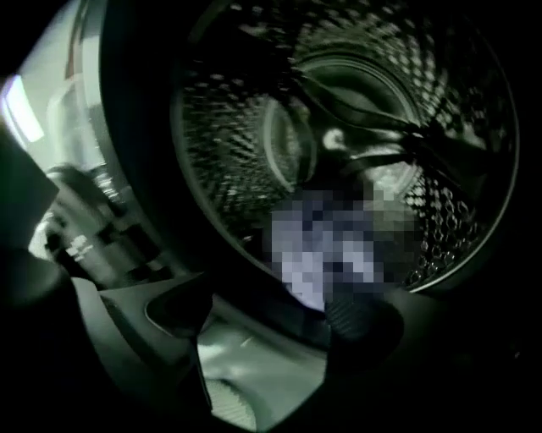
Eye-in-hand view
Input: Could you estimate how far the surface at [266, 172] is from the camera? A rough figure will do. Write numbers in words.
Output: Forty-seven centimetres.
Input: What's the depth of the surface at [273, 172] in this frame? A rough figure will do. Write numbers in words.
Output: Fifty centimetres.
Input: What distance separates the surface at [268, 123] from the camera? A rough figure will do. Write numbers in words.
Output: Forty centimetres.
